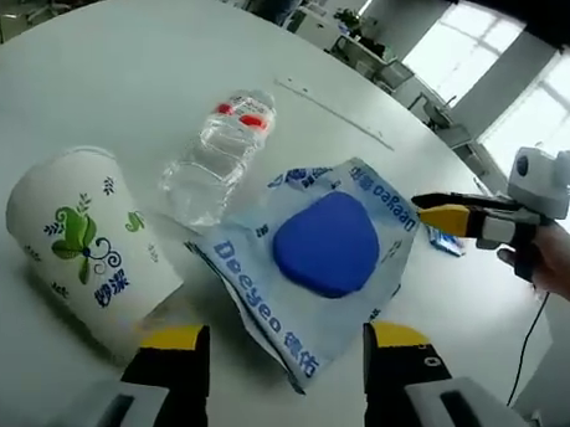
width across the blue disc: 72 mm
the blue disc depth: 187 mm
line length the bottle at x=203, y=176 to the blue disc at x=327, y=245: 98 mm
